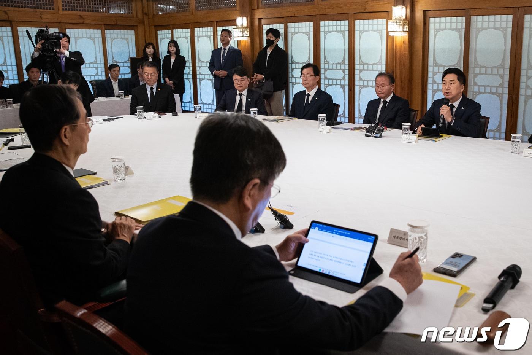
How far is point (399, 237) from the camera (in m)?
1.87
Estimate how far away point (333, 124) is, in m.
4.77
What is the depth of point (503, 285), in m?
1.48
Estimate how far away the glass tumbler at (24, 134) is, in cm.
410.5
